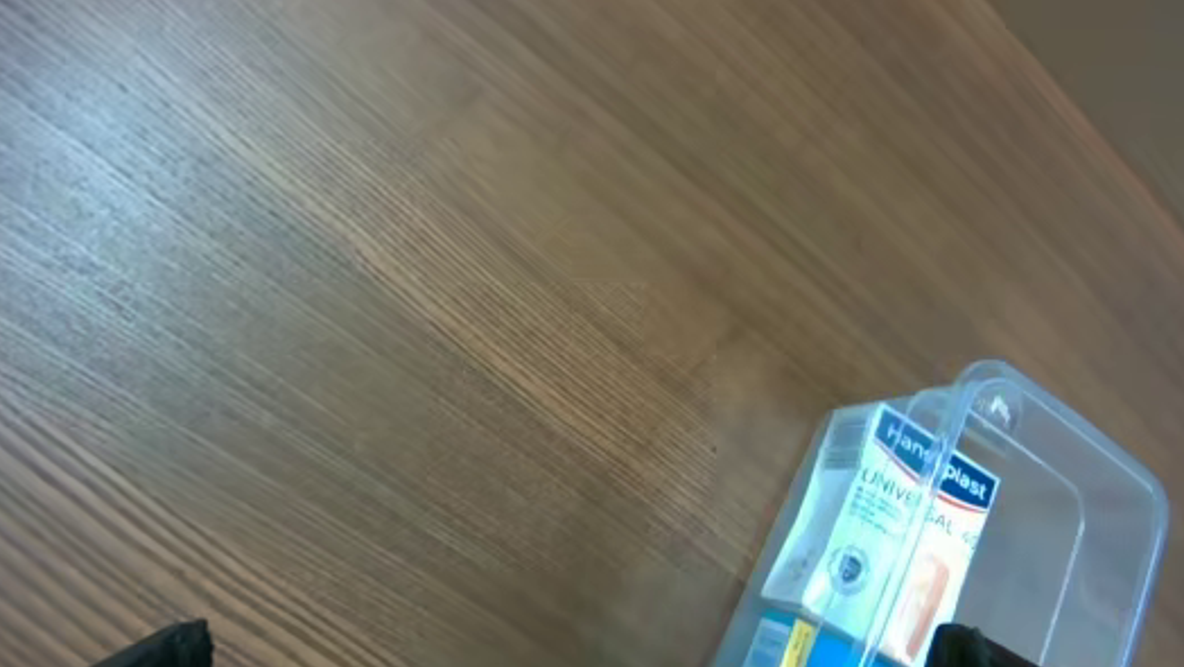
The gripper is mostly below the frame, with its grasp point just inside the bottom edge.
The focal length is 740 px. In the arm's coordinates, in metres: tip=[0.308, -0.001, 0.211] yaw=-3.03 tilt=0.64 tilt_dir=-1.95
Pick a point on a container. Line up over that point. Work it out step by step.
Container: pixel (1060, 570)
Spot straight below the gripper: (389, 532)
Error right in the picture ≈ 0.290 m
Error up in the picture ≈ -0.016 m
Picture right, in the arm's axes = (cos(yaw), sin(yaw)) = (cos(-3.03), sin(-3.03)) = (-0.994, -0.111)
Picture up, in the arm's axes = (-sin(yaw), cos(yaw)) = (0.111, -0.994)
Move = error right × picture right + error up × picture up = 0.290 × (-0.994, -0.111) + (-0.016) × (0.111, -0.994) = (-0.290, -0.016) m
Target = tip + move = (0.308, -0.001) + (-0.290, -0.016) = (0.018, -0.017) m
Distance to move = √((-0.290)² + (-0.016)²) = 0.290 m
Lined up before moving (within 0.02 m)? 0.290 ≥ 0.02, so no
